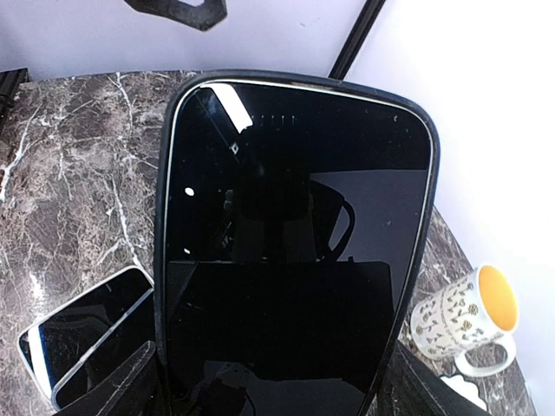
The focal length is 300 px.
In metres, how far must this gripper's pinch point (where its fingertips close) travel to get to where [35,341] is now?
0.236

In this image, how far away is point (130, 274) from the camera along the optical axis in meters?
0.260

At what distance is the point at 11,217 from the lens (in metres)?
0.249

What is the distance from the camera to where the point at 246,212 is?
7.1 cm

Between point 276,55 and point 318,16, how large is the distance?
13.4 centimetres

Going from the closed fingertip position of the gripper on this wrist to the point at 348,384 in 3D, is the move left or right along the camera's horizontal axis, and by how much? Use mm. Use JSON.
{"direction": "right", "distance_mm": 24}

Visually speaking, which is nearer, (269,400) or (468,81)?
(269,400)

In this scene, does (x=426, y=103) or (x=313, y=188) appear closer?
(x=313, y=188)

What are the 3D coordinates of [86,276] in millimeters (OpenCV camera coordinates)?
(-181, 67, 251)

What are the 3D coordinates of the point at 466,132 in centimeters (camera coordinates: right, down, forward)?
(36.3, -14.1, 45.3)

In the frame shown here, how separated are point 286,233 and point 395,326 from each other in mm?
44

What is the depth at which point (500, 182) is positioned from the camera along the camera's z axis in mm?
407

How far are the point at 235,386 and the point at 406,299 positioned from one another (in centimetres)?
5.6

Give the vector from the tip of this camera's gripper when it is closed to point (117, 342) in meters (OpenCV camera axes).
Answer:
(-0.130, 0.062, 0.120)

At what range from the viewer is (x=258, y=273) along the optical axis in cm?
7.4

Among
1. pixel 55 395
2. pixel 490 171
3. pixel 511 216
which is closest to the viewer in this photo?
pixel 55 395

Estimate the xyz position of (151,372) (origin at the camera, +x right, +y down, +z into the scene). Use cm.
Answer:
(-3.4, 4.7, 7.2)

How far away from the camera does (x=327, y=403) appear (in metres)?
0.080

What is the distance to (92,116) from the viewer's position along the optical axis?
37.4 cm

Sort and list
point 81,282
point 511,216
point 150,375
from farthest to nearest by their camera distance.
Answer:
point 511,216
point 81,282
point 150,375

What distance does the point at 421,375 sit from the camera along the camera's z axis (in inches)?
2.49

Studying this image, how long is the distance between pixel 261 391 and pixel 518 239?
1.733 feet

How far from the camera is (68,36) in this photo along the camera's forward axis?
38.5cm

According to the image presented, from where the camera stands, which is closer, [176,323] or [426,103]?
[176,323]

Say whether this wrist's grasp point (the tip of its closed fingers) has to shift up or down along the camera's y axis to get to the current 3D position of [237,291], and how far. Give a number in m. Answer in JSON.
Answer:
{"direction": "up", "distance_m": 0.031}

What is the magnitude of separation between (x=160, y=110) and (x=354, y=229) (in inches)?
16.88
